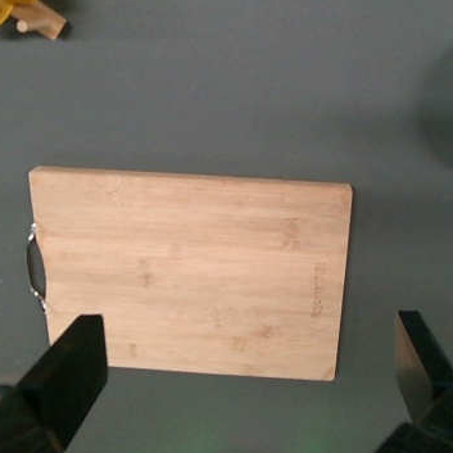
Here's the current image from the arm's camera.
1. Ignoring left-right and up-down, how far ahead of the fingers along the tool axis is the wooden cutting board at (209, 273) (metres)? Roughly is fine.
about 0.36 meters
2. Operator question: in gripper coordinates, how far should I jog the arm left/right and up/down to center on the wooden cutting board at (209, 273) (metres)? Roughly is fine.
left by 0.07 meters / down by 0.09 meters
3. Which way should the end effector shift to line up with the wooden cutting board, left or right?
left
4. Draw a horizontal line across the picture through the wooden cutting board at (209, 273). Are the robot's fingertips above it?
no
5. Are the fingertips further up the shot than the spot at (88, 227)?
no
